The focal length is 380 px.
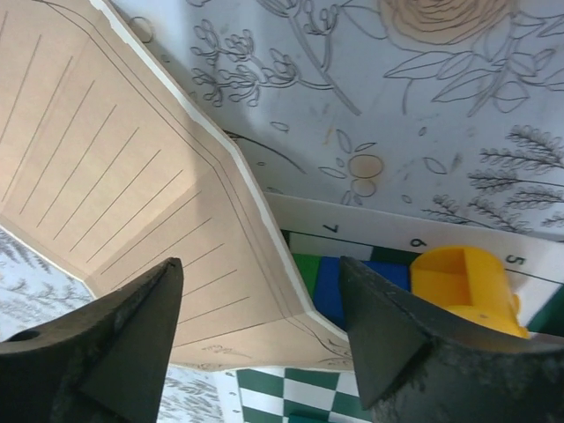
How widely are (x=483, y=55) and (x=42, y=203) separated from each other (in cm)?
21.9

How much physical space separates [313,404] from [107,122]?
0.250 metres

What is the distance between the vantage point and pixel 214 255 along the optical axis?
0.635 ft

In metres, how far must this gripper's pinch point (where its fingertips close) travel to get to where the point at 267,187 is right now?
0.034

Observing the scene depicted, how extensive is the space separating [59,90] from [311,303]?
0.474 feet

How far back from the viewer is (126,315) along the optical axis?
0.087 metres

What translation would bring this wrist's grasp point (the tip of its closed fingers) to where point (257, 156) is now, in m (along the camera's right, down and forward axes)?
(-0.001, -0.042, 0.005)

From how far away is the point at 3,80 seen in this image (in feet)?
0.516

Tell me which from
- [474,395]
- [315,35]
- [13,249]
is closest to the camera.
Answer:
[474,395]

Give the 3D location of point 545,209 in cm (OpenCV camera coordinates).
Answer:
(9.4, -0.1, 14.1)

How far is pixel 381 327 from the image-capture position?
0.096m

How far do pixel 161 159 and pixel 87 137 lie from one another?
0.036 meters

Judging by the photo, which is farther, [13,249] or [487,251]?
[13,249]

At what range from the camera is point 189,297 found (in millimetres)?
217

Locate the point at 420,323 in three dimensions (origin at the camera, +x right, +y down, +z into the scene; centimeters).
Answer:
(2.9, 2.3, 8.1)

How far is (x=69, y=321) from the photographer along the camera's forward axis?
8.1 centimetres

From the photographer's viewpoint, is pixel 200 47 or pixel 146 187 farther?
pixel 146 187

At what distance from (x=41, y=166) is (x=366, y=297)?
0.173 metres

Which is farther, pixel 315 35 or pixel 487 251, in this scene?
pixel 487 251

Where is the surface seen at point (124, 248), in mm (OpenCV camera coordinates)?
(-92, 22, 217)

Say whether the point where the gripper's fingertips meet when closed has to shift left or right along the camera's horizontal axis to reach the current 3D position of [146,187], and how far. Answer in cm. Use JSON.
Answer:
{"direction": "left", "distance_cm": 5.6}

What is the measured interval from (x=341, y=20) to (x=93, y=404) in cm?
11.6

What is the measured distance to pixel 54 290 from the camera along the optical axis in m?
0.276

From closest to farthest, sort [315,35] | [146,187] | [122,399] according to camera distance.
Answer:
1. [122,399]
2. [315,35]
3. [146,187]

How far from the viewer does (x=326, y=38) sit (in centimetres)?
11.9

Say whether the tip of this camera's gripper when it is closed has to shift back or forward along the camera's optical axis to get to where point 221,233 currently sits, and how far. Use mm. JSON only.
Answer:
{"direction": "forward", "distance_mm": 35}

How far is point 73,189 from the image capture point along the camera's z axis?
193mm
